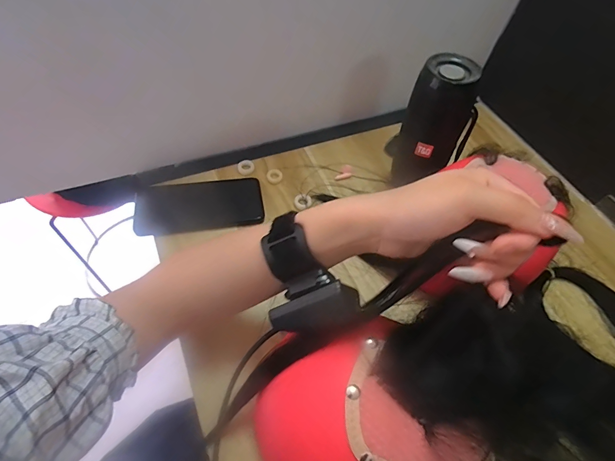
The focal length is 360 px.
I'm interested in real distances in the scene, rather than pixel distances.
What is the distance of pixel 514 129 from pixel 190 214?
1.715 feet

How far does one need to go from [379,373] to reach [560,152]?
19.92 inches

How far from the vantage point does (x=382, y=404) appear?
0.242 metres

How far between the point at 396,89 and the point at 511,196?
0.414 m

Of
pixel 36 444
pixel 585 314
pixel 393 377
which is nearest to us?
pixel 36 444

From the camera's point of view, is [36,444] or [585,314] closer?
[36,444]

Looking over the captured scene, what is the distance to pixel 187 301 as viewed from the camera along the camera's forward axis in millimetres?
312

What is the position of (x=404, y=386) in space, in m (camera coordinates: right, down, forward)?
(0.067, 0.108, 0.247)

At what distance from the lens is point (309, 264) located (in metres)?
0.272

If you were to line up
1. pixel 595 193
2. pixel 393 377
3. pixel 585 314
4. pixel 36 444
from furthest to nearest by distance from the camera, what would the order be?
pixel 595 193 > pixel 585 314 > pixel 393 377 > pixel 36 444

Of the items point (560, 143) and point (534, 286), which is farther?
point (560, 143)

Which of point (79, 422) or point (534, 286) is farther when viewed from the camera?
point (534, 286)

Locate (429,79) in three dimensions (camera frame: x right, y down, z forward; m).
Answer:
(0.134, -0.166, 0.390)

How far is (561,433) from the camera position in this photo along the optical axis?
340 millimetres

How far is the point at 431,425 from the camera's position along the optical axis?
24.0cm

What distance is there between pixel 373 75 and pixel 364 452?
1.593 ft

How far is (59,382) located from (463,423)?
0.258 metres

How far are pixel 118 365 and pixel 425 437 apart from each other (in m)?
0.220

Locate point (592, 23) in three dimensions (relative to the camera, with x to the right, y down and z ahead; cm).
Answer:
(39.5, -28.7, 49.3)

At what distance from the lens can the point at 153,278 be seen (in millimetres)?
308

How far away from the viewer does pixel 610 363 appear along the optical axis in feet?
1.195

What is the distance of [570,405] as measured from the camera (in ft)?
1.156

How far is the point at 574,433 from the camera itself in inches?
13.38
